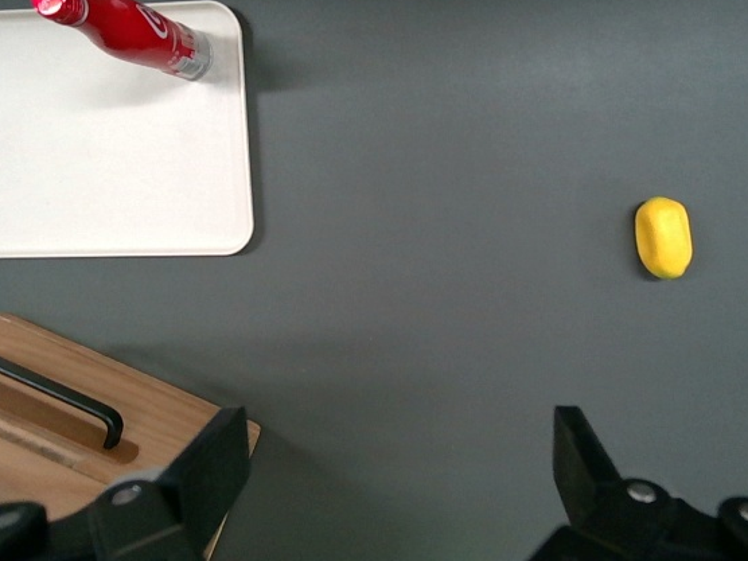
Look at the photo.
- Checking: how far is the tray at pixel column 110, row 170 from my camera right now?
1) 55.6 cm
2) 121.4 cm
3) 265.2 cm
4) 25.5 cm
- 1
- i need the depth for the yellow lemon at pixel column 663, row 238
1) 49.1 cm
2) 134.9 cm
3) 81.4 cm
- 1
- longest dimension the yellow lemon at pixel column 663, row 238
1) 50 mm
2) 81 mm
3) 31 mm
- 2
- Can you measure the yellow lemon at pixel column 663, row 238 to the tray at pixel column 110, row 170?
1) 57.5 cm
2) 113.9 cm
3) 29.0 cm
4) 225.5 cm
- 1
